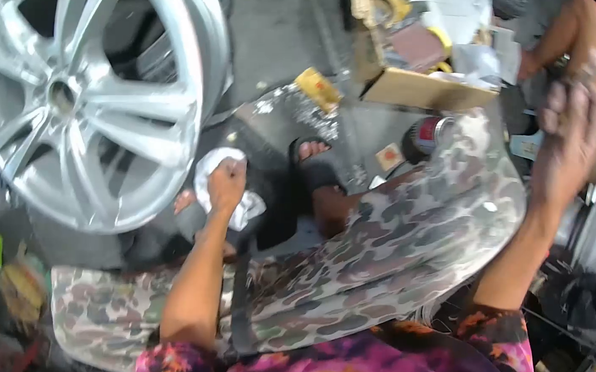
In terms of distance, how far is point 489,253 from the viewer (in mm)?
230

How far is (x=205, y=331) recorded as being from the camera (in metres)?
0.30

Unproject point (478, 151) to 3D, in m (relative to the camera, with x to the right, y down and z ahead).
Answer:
(0.204, -0.040, 0.239)

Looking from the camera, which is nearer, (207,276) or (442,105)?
(207,276)

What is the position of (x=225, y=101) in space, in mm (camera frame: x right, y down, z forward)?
(-183, -217, 615)

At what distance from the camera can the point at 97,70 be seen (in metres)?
0.26

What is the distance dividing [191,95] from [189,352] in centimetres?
31.1

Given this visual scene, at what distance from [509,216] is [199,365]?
14.90 inches

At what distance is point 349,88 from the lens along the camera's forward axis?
647mm

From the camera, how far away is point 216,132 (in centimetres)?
63.6

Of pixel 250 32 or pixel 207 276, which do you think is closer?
pixel 207 276

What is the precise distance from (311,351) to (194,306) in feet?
0.56

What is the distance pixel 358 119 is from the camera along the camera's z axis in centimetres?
67.2

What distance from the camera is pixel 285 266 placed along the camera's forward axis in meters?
0.43

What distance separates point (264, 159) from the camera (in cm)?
65.8

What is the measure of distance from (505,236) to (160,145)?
0.45 metres

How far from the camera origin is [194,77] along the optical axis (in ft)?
0.89

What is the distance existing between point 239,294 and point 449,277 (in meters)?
0.28

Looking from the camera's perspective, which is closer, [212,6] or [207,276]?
[207,276]

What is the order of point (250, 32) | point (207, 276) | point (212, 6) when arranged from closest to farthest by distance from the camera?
point (207, 276) < point (212, 6) < point (250, 32)

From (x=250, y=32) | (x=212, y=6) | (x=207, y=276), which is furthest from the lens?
(x=250, y=32)

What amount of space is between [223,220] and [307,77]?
395 millimetres

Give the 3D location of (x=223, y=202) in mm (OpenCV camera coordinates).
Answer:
(-141, 31, 476)
